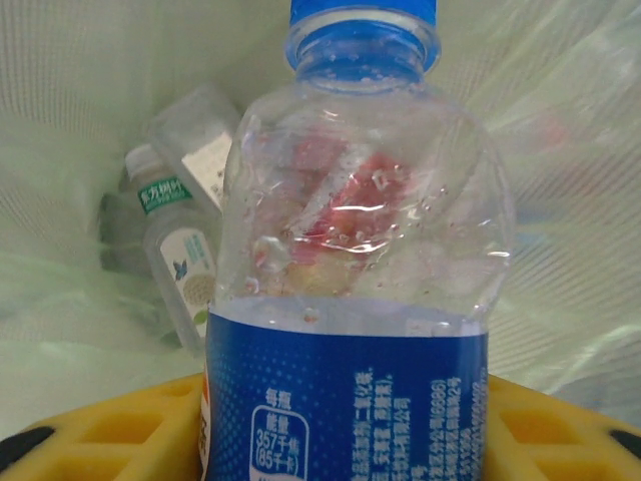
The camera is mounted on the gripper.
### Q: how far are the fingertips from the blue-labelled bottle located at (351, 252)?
About 1.8 in.

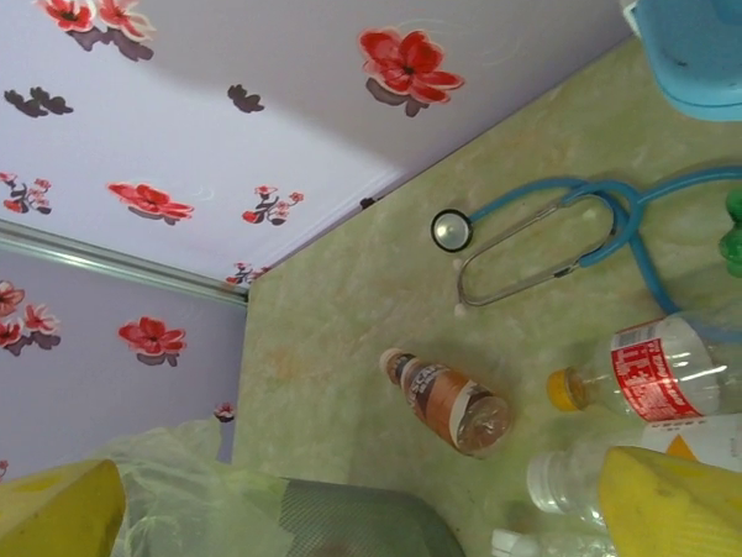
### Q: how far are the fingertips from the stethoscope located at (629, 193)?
About 14.2 in.

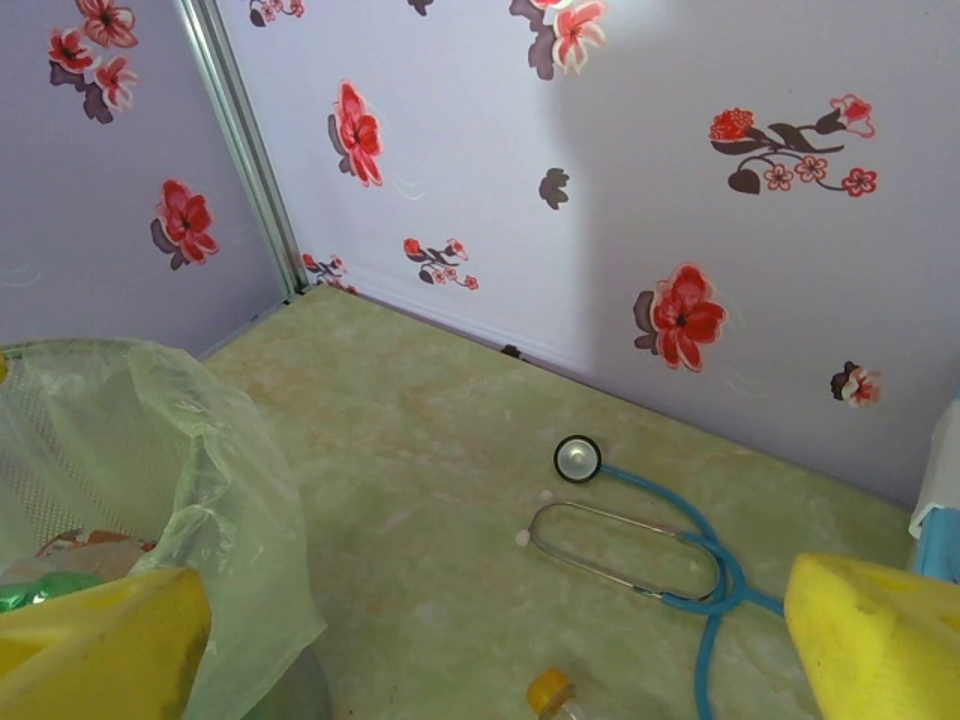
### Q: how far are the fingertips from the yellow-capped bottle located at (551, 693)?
About 14.0 in.

